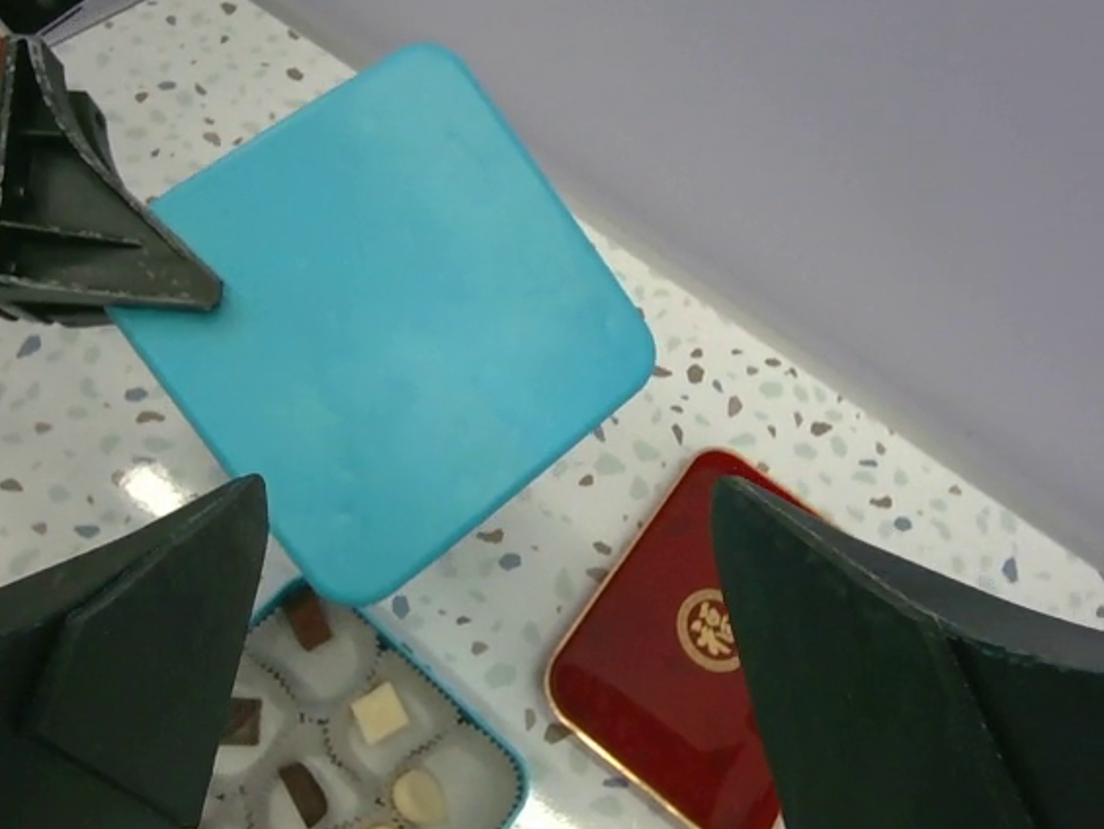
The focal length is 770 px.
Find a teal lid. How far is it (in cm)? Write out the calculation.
Pixel: (421, 333)
Opposite edges: (252, 142), (513, 494)
Span in pixels = sqrt((513 - 252)^2 + (494 - 142)^2) = 438 px
Real span ≈ 17.9 cm
Distance from the camera = focal length * real span / span in pixels = 770 * 17.9 / 438 = 31.5 cm
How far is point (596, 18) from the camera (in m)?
0.58
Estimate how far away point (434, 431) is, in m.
0.31
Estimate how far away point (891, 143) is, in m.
0.51
